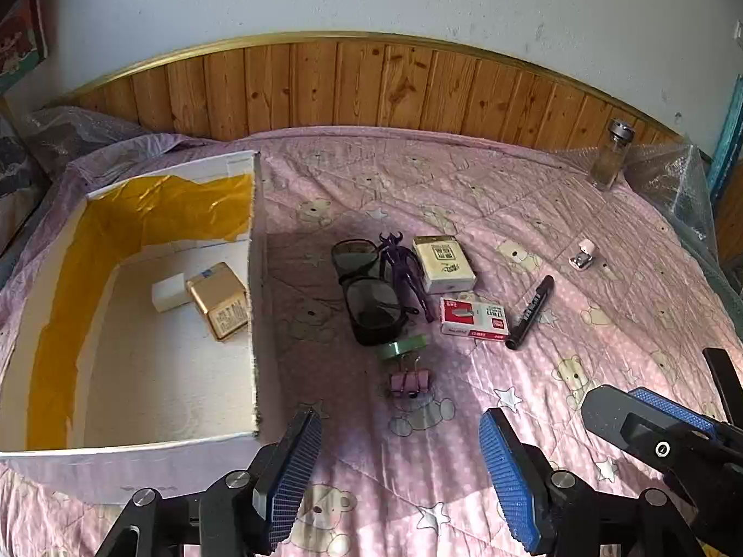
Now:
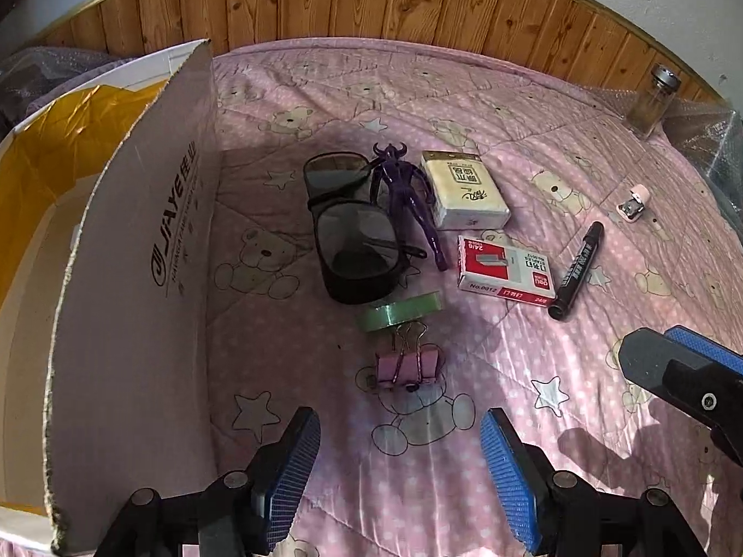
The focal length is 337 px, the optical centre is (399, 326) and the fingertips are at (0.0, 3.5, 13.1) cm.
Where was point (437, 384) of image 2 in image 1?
[429, 393]
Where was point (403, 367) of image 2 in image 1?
[407, 382]
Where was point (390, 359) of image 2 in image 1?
[398, 377]
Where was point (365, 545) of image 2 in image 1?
[387, 495]
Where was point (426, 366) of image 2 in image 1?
[421, 381]
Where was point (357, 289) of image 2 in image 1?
[375, 336]
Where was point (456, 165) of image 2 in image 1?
[438, 247]
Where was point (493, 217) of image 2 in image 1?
[464, 282]
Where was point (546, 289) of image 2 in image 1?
[502, 329]
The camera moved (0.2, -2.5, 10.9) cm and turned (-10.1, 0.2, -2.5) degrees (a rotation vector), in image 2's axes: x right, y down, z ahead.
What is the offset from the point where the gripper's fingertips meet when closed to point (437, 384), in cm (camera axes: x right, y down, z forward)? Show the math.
Same point in image 1: (429, 393)
Lens distortion: small
Corrected for the turn = (429, 393) rotated by (10.1, -0.2, 2.5) degrees = (426, 334)
Shift in y = 334 − 384 = -50 px
Pixels from centre = 334 − 326 = 8 px
Depth = (focal length × move down − pixels from centre × move ahead) / shift = (337 × (-2.5) − 8 × 10.9) / (-50) = (-842.5 − 87.2) / (-50) = -929.7 / (-50) = 18.6 cm
Right of the camera = (x − centre x) × depth / focal length = (437 − 399) × 18.6 / 337 = 2.1 cm
Down from the camera = (y − centre y) × depth / focal length = (384 − 326) × 18.6 / 337 = 3.2 cm
From the fingertips = (right, down, depth) − fingertips = (2.1, 3.2, 18.6) − (0.0, 3.5, 13.1) = (2.1, -0.3, 5.5) cm
Would closing now pinch that exact spot? no
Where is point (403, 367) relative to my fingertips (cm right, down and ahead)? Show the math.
Same point in image 1: (407, 382)
Lens distortion: small
Corrected for the turn = (407, 382) rotated by (10.1, -0.2, 2.5) degrees = (405, 322)
Shift in y = 322 − 367 = -45 px
Pixels from centre = 322 − 326 = -4 px
Depth = (focal length × move down − pixels from centre × move ahead) / shift = (337 × (-2.5) − (-4) × 10.9) / (-45) = (-842.5 − (-43.6)) / (-45) = -798.9 / (-45) = 17.8 cm
Right of the camera = (x − centre x) × depth / focal length = (403 − 399) × 17.8 / 337 = 0.2 cm
Down from the camera = (y − centre y) × depth / focal length = (367 − 326) × 17.8 / 337 = 2.2 cm
From the fingertips = (right, down, depth) − fingertips = (0.2, 2.2, 17.8) − (0.0, 3.5, 13.1) = (0.2, -1.3, 4.7) cm
Would closing now pinch that exact spot? no
